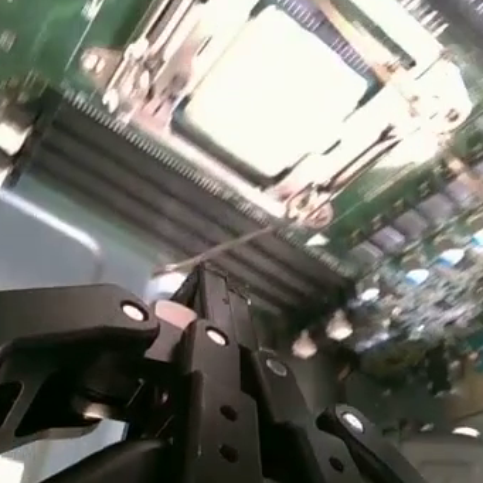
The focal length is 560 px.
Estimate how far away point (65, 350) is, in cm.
9.6
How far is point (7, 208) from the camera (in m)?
0.208
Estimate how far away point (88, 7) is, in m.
0.158
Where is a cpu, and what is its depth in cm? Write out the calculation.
Position in the image: (272, 72)
Edges: (233, 155), (320, 41)
Size in pixels = sqrt((320 - 233)^2 + (155 - 41)^2) = 143 px
Real size ≈ 4.3 cm
Distance = focal length * real size / size in pixels = 560 * 4.3 / 143 = 16.8 cm
